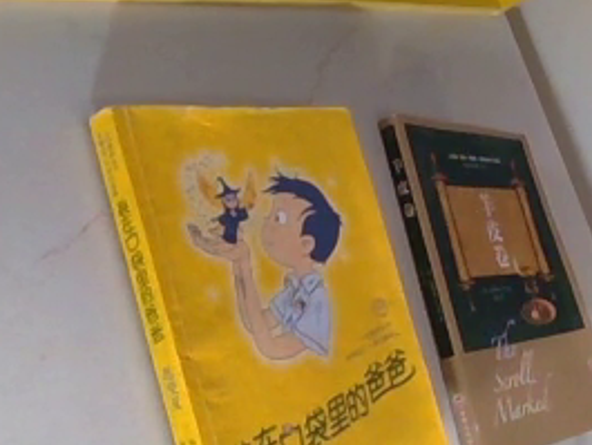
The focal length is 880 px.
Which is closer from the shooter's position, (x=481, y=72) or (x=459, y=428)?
(x=459, y=428)

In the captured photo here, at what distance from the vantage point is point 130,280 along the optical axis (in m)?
0.362

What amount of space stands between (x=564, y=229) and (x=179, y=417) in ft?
1.313

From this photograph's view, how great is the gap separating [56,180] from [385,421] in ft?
0.601

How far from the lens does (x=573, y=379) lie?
551 mm

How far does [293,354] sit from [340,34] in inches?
8.65

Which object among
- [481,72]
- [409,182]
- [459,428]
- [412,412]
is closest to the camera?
[412,412]

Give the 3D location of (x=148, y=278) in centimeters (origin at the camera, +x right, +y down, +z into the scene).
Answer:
(-5.7, 2.2, 35.6)

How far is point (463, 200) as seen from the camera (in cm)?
53.7

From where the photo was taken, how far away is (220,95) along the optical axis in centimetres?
43.5

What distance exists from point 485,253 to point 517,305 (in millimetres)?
39

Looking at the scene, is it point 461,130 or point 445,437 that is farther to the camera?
point 461,130

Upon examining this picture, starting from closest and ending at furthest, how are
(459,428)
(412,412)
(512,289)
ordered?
1. (412,412)
2. (459,428)
3. (512,289)

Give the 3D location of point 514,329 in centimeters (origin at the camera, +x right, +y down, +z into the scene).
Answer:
(13.4, 6.6, 52.8)

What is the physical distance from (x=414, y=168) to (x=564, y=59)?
1.041 feet

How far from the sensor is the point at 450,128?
0.555 meters

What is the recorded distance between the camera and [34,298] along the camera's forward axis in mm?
331

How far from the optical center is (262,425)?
36.6cm

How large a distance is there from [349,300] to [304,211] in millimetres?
48

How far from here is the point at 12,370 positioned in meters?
0.316

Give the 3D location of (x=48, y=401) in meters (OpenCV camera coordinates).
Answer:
(-0.087, 0.063, 0.321)

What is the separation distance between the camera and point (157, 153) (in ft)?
1.229

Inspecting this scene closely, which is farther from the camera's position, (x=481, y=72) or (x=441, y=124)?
(x=481, y=72)
